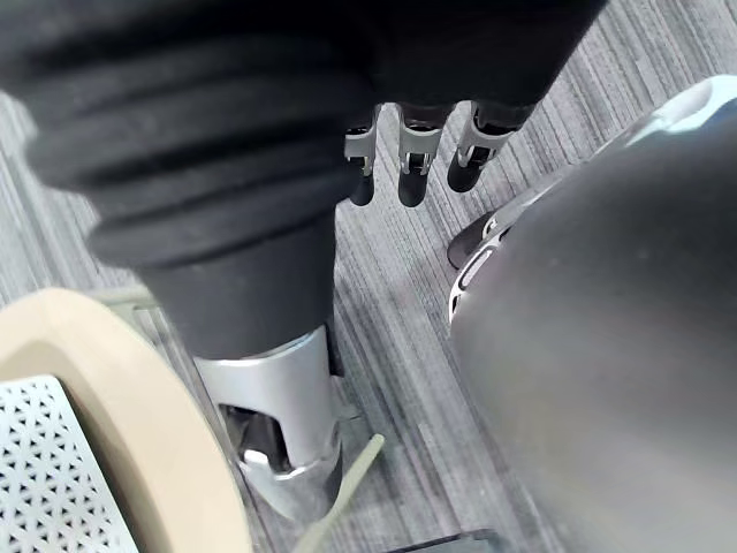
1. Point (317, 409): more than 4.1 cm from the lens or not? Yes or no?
yes
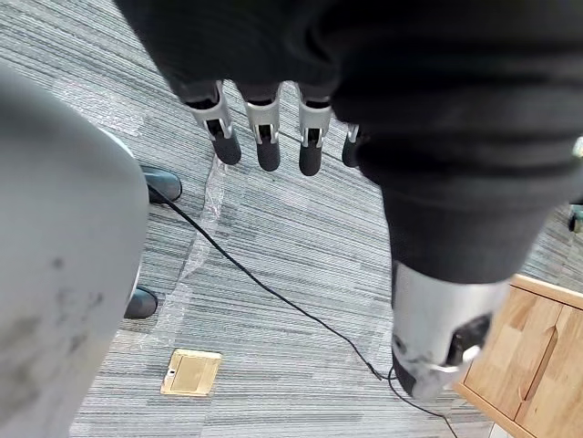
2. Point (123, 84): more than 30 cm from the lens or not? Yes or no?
yes
